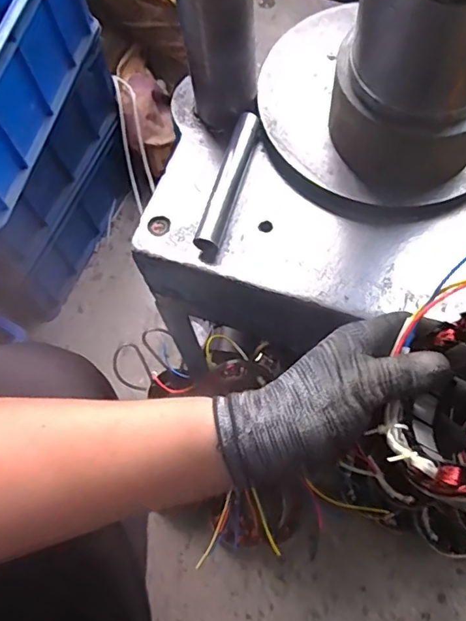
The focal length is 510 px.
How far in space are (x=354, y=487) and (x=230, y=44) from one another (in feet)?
1.958

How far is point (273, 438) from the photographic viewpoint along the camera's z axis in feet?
0.949

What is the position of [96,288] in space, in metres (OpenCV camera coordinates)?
(-0.252, -0.036, 1.003)

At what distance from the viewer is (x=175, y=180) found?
0.527m

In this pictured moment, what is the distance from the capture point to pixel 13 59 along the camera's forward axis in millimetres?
668

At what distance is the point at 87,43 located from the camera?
83.5 centimetres

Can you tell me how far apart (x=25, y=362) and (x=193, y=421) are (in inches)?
7.90

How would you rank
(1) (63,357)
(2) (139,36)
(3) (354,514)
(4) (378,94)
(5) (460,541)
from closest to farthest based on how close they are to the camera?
(4) (378,94) < (1) (63,357) < (5) (460,541) < (3) (354,514) < (2) (139,36)

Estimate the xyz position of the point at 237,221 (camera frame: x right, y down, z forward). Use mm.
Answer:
(8, -85, 502)

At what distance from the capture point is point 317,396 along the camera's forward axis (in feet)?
0.944

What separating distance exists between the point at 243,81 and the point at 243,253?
0.169 metres

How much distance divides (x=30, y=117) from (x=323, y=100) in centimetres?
41.2

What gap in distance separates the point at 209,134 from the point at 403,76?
0.221m

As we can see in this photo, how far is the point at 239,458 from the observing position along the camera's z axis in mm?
295

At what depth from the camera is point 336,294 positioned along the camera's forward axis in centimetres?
46.0

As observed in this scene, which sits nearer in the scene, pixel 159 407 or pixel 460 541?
pixel 159 407

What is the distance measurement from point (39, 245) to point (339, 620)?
0.762 metres

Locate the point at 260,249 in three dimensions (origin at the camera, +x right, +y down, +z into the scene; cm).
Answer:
(2.9, -5.6, 48.6)

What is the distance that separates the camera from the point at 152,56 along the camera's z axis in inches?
39.61

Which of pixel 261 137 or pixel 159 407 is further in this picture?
pixel 261 137

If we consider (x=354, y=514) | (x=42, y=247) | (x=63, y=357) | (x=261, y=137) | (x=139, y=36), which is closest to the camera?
(x=63, y=357)

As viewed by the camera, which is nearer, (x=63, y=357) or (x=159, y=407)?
(x=159, y=407)

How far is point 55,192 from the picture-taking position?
2.942ft
